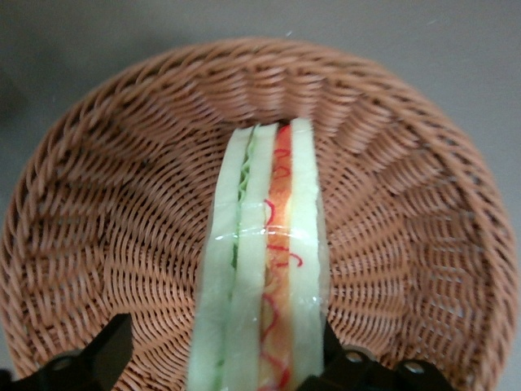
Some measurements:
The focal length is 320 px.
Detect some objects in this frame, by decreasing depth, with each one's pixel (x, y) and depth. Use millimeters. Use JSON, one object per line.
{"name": "brown wicker basket", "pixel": [107, 217], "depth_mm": 210}
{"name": "wrapped sandwich", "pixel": [261, 296], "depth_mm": 129}

